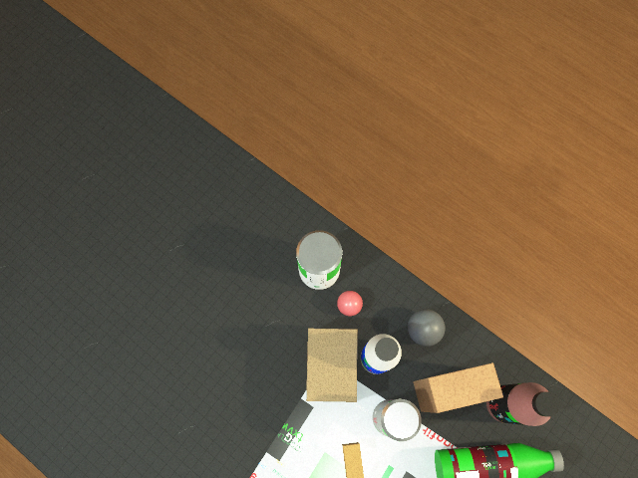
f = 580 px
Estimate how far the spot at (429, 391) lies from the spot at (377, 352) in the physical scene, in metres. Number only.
0.097

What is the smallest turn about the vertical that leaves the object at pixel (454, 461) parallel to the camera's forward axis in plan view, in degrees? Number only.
86

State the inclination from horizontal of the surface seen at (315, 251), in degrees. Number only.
0

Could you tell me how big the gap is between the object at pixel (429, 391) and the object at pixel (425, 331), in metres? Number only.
0.045

